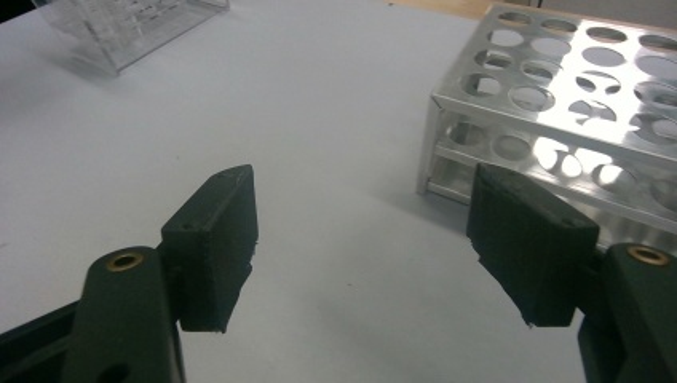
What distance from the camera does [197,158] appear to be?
247 mm

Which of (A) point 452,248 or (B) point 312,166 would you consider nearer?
(A) point 452,248

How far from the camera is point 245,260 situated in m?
0.090

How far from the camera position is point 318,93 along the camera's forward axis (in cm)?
28.6

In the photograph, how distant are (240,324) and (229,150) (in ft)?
0.418

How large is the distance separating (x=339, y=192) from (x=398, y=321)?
86 mm

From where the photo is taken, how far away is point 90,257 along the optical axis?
20.0cm

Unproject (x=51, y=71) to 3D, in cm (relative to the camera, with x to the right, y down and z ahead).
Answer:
(-27.8, -11.7, 33.5)

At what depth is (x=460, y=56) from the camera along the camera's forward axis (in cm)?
17.8

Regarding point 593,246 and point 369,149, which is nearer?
point 593,246

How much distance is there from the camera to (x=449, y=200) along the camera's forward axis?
0.690 feet

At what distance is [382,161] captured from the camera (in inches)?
9.22

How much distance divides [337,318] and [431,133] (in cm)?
10.3

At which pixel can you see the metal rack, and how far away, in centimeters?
(575, 102), 14.9 centimeters

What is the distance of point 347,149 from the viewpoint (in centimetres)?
24.4

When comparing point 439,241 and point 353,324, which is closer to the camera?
point 353,324

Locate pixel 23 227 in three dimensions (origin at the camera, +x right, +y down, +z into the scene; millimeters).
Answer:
(-199, 23, 217)

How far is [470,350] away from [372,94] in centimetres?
19.7
